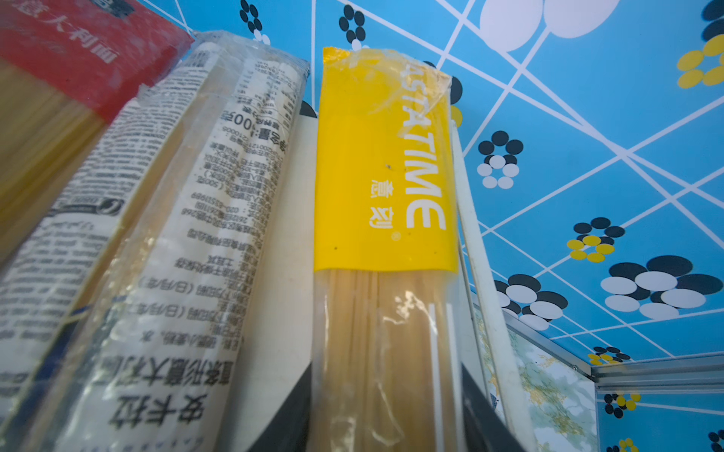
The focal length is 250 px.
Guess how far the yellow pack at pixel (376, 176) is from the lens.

Roughly 3.6 in from the viewpoint.

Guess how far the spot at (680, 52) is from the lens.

Roughly 8.3 in from the viewpoint.

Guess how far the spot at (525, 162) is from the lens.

Roughly 13.0 in from the viewpoint.

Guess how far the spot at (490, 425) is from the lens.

Roughly 2.5 in from the viewpoint.

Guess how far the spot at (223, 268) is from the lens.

Roughly 3.8 in from the viewpoint.

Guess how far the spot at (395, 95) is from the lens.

Roughly 4.1 in from the viewpoint.

